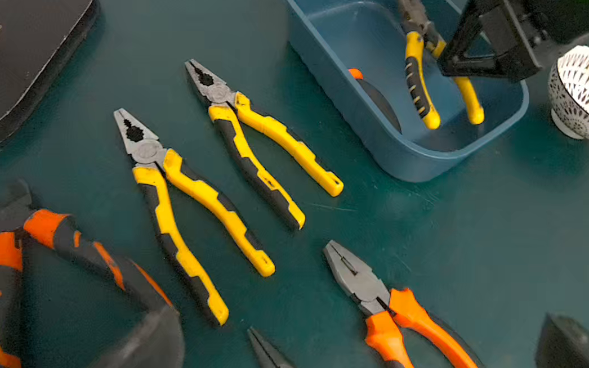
more distant of the spot at pixel (240, 147) / the spot at pixel (578, 144) = The spot at pixel (578, 144).
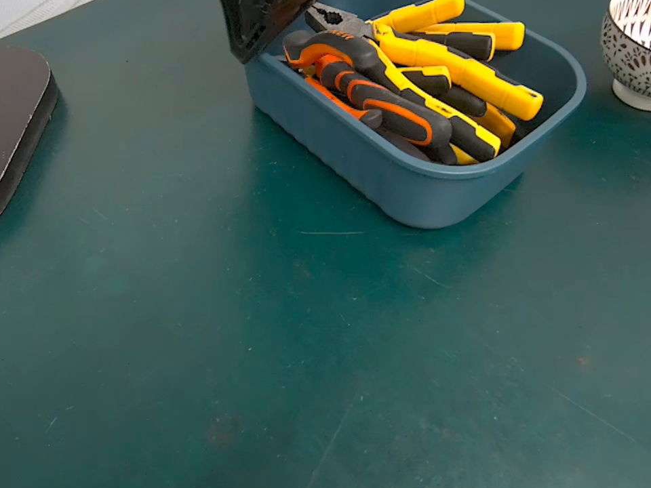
more distant of the spot at pixel (502, 247) / the spot at pixel (26, 435) = The spot at pixel (502, 247).
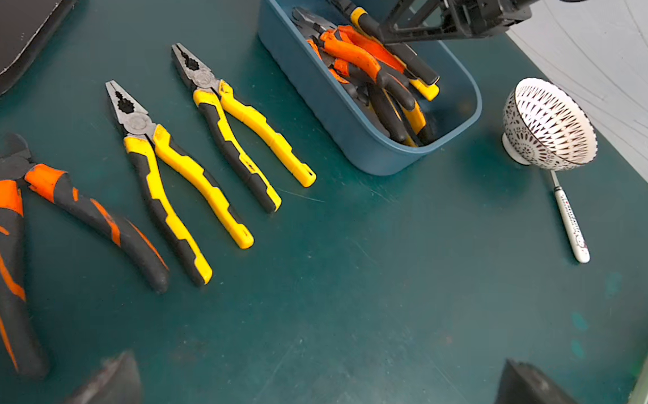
more distant of the spot at pixel (419, 64) / the spot at pixel (266, 355) = The spot at pixel (419, 64).
